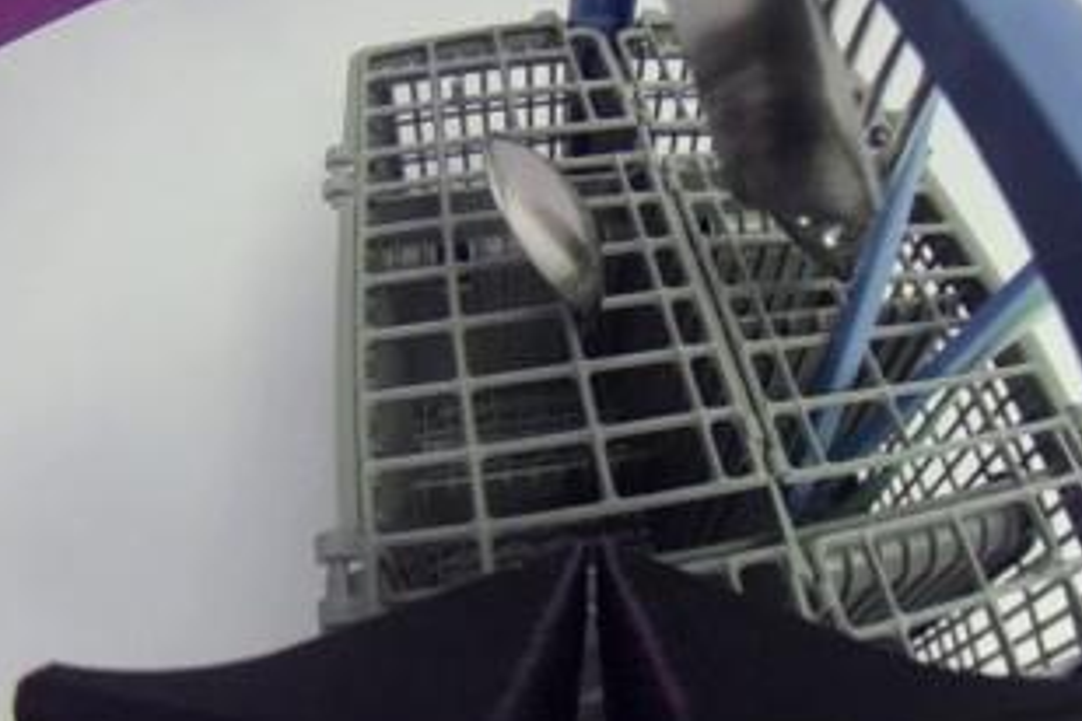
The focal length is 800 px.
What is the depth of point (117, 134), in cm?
37.4
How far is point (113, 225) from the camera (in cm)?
33.1
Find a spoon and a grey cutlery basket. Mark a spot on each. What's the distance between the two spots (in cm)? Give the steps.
Spoon: at (537, 218), depth: about 13.0 cm
Grey cutlery basket: at (358, 288), depth: about 14.5 cm
Offset in the image plane: about 3.7 cm
Depth offset = 14.5 - 13.0 = 1.5 cm
Distance = sqrt(offset in the image plane^2 + depth offset^2) = sqrt(3.7^2 + 1.5^2) = 4.0 cm
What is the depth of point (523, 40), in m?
0.219
